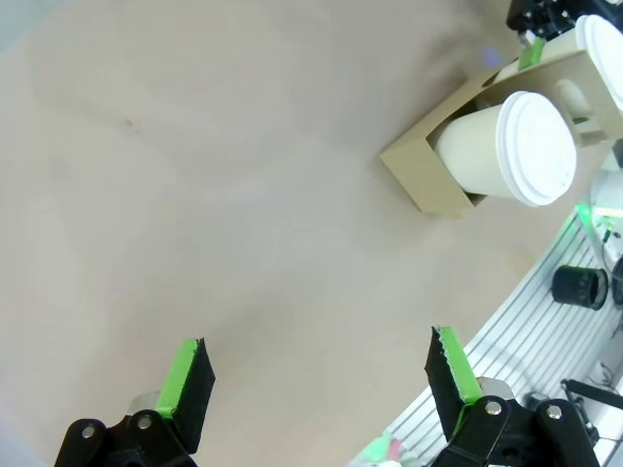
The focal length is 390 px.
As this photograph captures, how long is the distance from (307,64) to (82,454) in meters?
0.392

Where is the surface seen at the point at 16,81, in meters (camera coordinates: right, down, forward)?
(-0.305, -0.159, 0.296)

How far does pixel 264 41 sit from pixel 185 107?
0.110 m

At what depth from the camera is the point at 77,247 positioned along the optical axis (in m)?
0.321

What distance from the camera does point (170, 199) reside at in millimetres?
348

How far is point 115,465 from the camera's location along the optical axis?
0.274 ft

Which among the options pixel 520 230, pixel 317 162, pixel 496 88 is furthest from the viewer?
pixel 520 230

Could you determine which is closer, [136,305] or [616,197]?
[136,305]

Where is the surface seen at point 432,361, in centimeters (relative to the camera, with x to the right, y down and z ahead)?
(4.2, 4.4, 12.6)

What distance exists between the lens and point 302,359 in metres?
0.384

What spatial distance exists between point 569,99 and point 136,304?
42.7 cm

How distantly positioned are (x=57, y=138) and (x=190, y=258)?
0.182 meters

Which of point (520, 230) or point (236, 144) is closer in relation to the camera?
point (236, 144)

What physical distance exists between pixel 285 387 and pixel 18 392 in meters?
0.291

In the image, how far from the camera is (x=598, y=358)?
0.758 metres

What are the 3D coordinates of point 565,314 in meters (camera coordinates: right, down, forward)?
(0.550, 0.173, 0.700)

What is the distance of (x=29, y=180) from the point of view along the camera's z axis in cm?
30.5

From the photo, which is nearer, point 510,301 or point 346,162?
point 346,162

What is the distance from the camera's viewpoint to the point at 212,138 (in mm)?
359

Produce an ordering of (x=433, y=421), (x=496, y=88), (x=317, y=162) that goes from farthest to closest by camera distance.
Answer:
1. (x=433, y=421)
2. (x=317, y=162)
3. (x=496, y=88)

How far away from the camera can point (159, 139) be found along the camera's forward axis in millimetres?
344

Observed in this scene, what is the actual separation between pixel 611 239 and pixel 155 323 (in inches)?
37.18

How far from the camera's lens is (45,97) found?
0.308 meters
